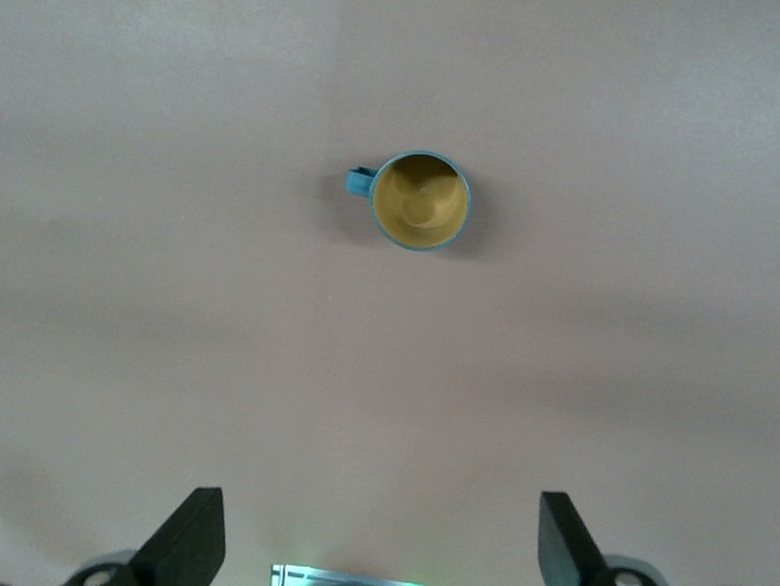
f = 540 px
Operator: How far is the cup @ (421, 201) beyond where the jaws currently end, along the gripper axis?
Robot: About 0.387 metres
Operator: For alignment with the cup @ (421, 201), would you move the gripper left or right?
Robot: Right
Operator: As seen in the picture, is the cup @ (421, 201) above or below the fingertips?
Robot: Above
